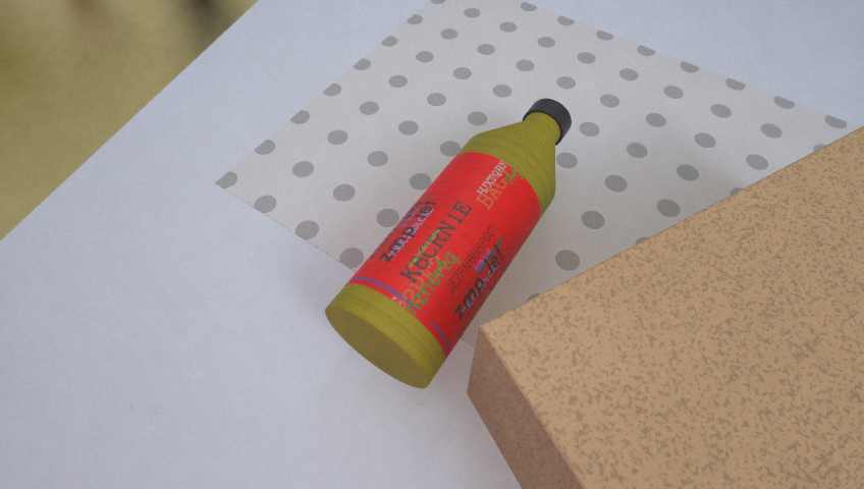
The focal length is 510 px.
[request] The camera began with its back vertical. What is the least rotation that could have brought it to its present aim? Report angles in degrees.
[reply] 57°
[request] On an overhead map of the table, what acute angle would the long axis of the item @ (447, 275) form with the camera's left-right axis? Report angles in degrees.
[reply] 56°
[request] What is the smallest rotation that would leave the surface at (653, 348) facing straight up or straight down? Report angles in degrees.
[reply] 0°
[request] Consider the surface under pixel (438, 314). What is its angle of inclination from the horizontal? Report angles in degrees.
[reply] 43°
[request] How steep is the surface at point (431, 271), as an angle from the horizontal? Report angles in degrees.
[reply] 16°
